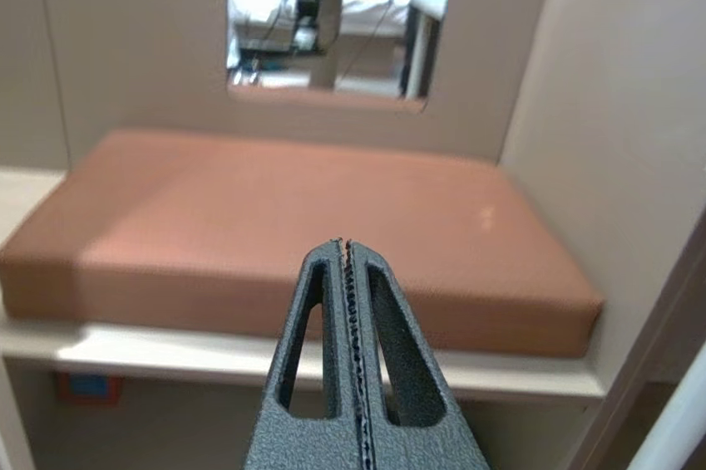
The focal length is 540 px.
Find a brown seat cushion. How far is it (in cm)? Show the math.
Location: (165, 242)
Edges: (26, 220), (572, 259)
Apparent size = sqrt((572 - 26)**2 + (259 - 220)**2) = 547 px
Actual size ~ 67.2 cm
Distance = focal length * actual size / apparent size = 540 * 67.2 / 547 = 66.3 cm
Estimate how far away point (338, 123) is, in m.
0.94
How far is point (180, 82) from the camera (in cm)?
90.8
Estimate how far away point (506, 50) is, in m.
0.87
